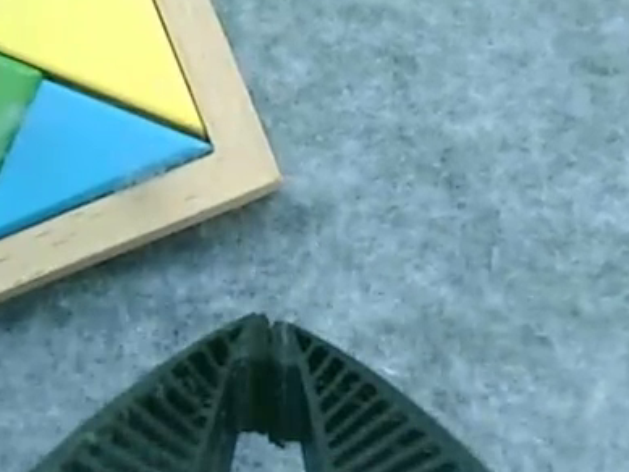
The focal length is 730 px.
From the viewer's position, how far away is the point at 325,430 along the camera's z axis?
9.9 centimetres

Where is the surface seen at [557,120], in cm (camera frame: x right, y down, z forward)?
(4.6, -2.2, 13.8)

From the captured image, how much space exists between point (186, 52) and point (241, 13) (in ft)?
0.05

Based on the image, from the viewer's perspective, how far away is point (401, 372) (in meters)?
0.14

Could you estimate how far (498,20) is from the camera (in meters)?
0.14

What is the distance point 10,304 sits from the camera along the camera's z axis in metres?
0.14

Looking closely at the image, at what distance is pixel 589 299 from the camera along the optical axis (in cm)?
13.5

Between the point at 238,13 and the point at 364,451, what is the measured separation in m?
0.09

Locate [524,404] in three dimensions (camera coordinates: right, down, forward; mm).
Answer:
(38, 31, 134)

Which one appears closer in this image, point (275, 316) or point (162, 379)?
point (162, 379)

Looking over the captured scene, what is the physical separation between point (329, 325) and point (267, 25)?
6.0cm

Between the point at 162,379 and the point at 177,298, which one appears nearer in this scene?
the point at 162,379

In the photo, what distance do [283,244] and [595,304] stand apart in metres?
0.06

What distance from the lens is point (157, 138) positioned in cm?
13.2

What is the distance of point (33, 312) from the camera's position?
139mm

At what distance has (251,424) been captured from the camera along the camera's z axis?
117 millimetres

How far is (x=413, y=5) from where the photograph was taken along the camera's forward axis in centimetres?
14.2

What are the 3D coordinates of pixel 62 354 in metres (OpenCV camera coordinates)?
(-0.047, 0.022, 0.138)

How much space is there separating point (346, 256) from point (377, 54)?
1.59 inches

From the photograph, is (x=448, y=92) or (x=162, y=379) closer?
(x=162, y=379)
